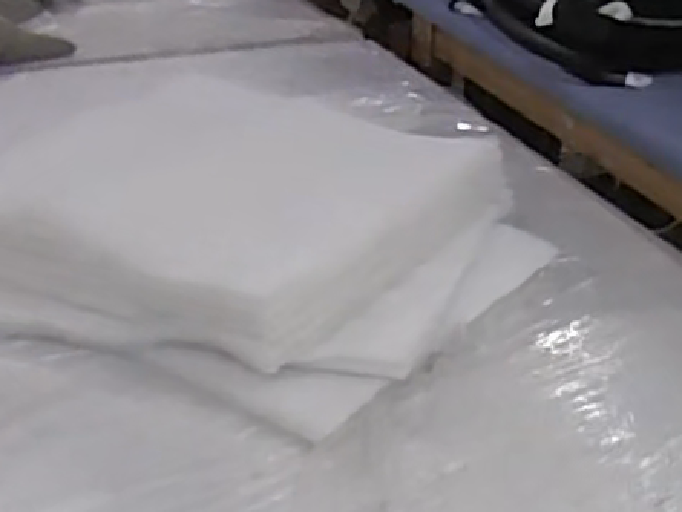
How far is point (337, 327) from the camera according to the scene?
1093 mm

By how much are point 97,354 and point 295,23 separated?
1.179 m

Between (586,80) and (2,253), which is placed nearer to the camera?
(2,253)

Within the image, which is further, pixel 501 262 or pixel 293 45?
pixel 293 45

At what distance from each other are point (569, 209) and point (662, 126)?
0.194 meters

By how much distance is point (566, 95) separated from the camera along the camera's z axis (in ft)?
5.238

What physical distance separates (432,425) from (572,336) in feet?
0.788

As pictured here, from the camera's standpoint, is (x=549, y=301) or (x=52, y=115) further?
(x=52, y=115)

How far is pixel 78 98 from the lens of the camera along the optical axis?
179.9 centimetres

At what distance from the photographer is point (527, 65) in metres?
1.691

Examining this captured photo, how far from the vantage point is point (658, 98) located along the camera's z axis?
1500mm

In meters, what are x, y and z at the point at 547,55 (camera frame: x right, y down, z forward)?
(0.358, -0.348, 1.628)

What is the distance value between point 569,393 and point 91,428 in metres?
0.492

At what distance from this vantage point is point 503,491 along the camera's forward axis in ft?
3.134

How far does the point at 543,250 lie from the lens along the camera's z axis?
1.319 metres

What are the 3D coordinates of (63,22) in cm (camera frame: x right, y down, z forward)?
(-53.5, -47.4, 207.8)

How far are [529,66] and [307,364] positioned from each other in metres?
0.847

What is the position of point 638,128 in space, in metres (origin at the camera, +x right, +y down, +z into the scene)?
(0.457, -0.197, 1.428)

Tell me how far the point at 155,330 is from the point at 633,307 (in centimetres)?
57.3

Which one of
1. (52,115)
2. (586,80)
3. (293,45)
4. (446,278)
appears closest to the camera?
(446,278)

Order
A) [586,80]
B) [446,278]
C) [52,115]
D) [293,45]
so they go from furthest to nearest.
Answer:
[293,45] → [52,115] → [586,80] → [446,278]

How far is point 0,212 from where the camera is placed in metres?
1.260

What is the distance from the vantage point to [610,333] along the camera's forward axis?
1166 millimetres
